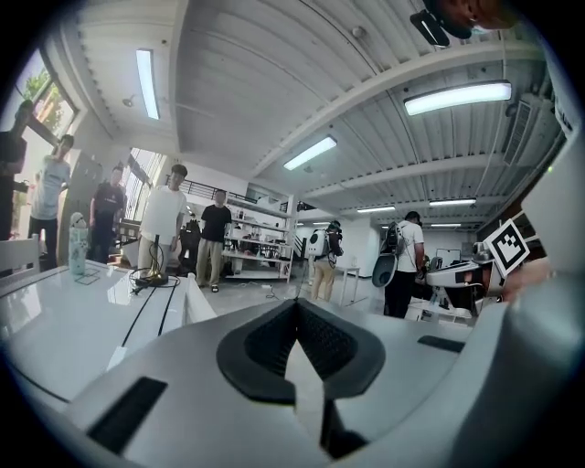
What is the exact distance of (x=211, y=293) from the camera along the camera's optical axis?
2063 millimetres

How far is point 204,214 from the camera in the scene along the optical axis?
2.23 metres

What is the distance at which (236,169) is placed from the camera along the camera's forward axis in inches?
131.50

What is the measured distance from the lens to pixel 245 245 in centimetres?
375.7

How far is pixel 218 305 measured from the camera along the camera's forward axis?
5.728 feet

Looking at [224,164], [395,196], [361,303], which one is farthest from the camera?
[395,196]

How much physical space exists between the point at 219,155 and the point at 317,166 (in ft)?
7.94

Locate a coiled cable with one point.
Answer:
(144, 281)

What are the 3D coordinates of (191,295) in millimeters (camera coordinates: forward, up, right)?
(399, -225, -363)

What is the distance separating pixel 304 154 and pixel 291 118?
0.62 metres

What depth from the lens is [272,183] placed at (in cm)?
401.0

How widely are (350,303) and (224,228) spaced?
2945mm

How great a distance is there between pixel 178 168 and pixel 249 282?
2.70 m

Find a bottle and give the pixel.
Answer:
(78, 246)

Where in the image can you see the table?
(64, 321)

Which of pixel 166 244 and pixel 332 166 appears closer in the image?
pixel 166 244

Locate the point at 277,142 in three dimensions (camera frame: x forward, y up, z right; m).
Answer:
(2.362, 1.724, -0.320)

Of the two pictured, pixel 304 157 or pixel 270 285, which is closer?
pixel 304 157

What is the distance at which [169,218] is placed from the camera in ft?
4.12

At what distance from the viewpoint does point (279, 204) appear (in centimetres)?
362.8
